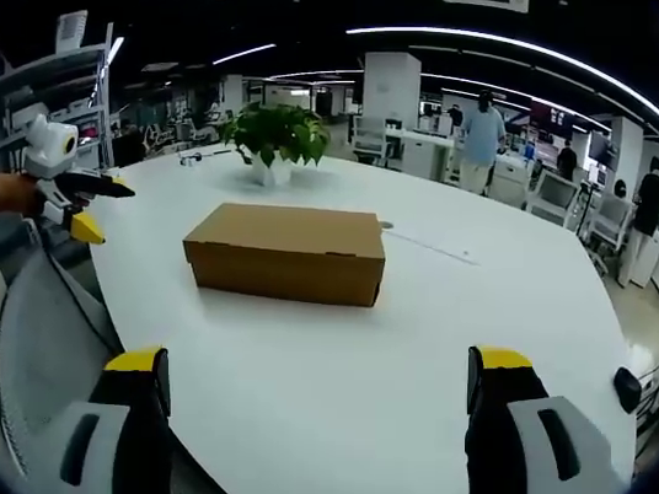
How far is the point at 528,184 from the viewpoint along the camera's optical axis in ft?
7.256

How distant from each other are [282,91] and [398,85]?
2.782 m

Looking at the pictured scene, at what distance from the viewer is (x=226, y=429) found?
0.675 feet

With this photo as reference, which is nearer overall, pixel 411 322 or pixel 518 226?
pixel 411 322

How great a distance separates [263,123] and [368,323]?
65.5 centimetres

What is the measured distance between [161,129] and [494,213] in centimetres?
660.8

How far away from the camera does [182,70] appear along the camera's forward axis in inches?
177.48

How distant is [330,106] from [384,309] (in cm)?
627.5

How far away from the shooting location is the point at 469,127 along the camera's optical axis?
2245 millimetres

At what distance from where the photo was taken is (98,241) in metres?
0.213

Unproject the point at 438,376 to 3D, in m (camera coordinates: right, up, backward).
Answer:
(0.138, -0.164, -0.278)

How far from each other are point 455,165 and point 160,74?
652.1 centimetres

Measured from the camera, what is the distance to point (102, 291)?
1.120 feet

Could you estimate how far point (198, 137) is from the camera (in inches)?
191.55

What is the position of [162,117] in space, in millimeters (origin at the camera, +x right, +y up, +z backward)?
(-3974, 3100, -4707)

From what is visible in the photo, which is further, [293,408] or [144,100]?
[144,100]

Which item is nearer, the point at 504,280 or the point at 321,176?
the point at 504,280

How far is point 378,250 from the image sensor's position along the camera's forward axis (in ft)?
1.162

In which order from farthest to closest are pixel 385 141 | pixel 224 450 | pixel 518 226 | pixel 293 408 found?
pixel 385 141, pixel 518 226, pixel 293 408, pixel 224 450

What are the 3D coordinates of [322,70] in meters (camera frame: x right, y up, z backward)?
(-0.116, 4.275, -5.249)

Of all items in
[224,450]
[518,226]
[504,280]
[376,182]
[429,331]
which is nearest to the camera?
[224,450]

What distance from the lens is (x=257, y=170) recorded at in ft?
2.812

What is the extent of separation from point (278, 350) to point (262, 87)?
670.9cm
